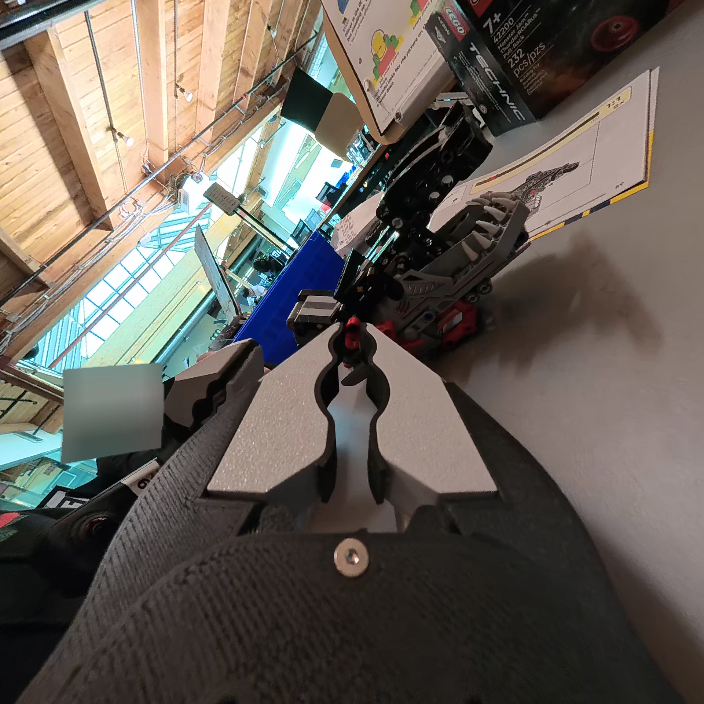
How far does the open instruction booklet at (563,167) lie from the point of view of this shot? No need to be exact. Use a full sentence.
From where the picture was taken, the open instruction booklet at (563,167) is about 21 cm away.

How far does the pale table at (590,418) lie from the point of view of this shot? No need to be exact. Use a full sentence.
From where the picture was taken, the pale table at (590,418) is about 11 cm away.

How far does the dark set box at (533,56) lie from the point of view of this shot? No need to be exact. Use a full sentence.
From where the picture was taken, the dark set box at (533,56) is about 26 cm away.

